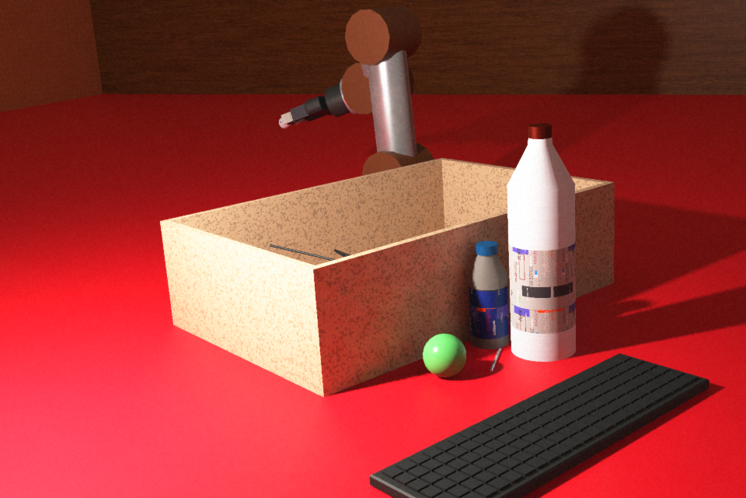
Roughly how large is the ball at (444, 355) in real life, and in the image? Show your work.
Real size: about 5.5 cm
Edges: (444, 334), (444, 377)
Size in pixels = 377 - 334 = 43 px
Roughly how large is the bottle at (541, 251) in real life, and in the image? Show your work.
Real size: about 31.5 cm
Edges: (540, 124), (543, 361)
Size in pixels = sqrt((543 - 540)^2 + (361 - 124)^2) = 237 px
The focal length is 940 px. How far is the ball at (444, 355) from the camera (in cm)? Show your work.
Depth = focal length * real size / size in pixels = 940 * 5.5 / 43 = 120.2 cm
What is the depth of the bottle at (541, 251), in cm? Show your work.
Depth = focal length * real size / size in pixels = 940 * 31.5 / 237 = 124.9 cm
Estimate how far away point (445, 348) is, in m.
1.208
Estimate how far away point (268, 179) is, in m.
2.602
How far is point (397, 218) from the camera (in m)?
1.753
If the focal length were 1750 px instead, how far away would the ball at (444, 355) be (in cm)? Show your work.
Depth = focal length * real size / size in pixels = 1750 * 5.5 / 43 = 223.8 cm
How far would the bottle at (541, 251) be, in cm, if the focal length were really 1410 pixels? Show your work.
Depth = focal length * real size / size in pixels = 1410 * 31.5 / 237 = 187.4 cm
